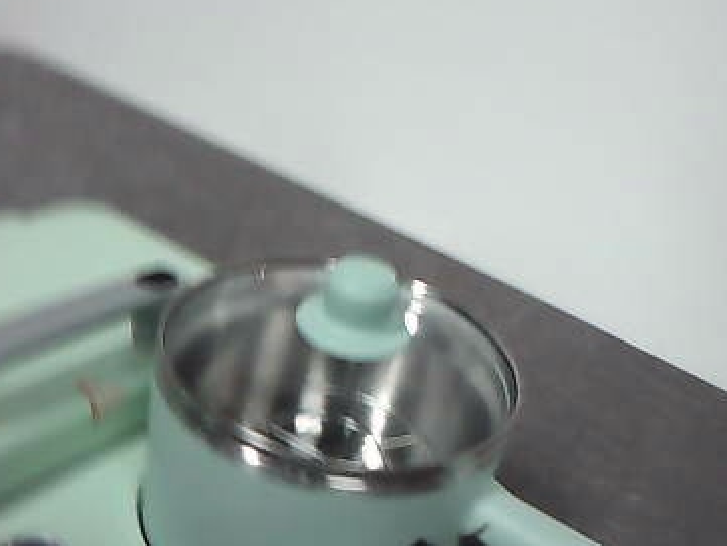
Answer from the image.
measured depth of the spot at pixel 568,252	77.5 cm
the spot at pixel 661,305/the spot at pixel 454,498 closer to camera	the spot at pixel 454,498
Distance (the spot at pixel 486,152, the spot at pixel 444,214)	7.4 cm
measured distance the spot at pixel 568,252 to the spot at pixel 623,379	12.9 cm
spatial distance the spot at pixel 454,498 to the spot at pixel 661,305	44.7 cm
